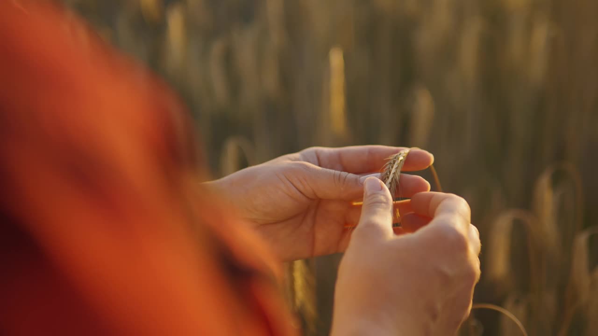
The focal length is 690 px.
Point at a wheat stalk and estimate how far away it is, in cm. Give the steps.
Location: (394, 175)
Edge pixels: (392, 225), (396, 153)
Size in the image = √((396 - 392)² + (225 - 153)²) = 72 px
Physical size ≈ 5.2 cm
Depth = focal length × physical size / size in the image = 690 × 5.2 / 72 = 49.8 cm
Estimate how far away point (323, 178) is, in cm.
54.4
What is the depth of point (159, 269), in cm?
30.6
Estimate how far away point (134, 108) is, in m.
0.31
